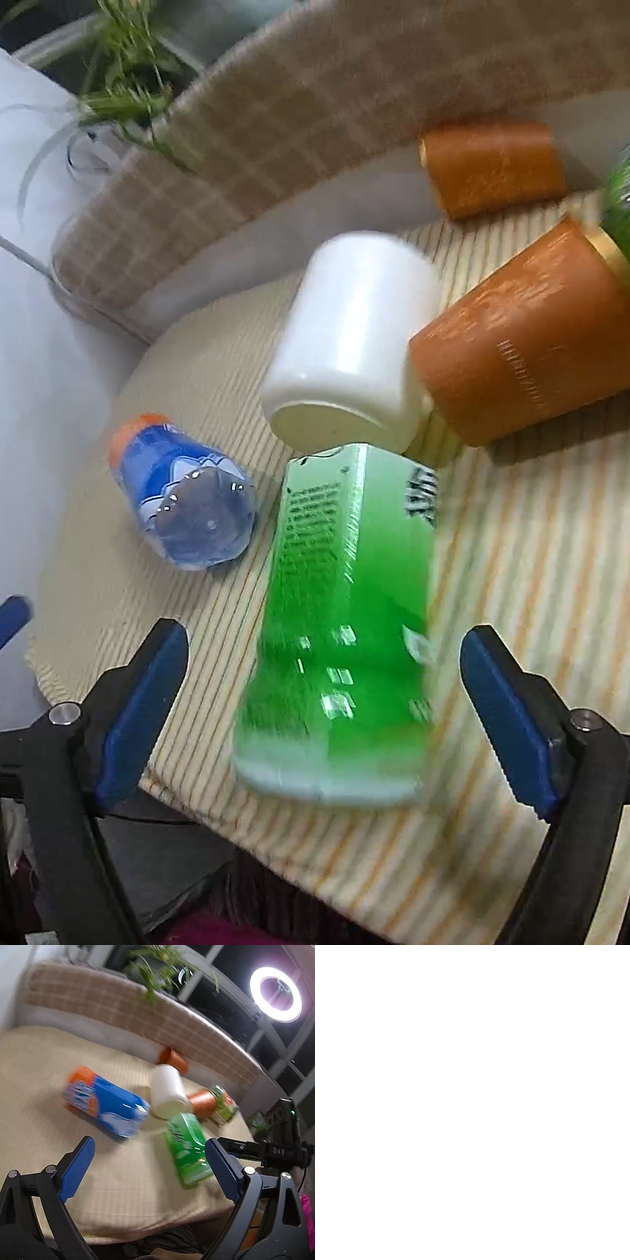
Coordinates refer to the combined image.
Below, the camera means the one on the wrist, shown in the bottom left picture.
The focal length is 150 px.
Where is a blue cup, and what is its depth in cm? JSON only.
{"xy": [104, 1104], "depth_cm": 19.9}
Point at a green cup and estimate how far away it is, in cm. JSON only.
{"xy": [186, 1145], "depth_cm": 22.6}
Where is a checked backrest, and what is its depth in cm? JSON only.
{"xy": [123, 1001], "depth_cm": 32.9}
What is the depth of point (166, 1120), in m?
0.314
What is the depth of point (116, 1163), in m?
0.202
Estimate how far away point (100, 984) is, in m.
0.285
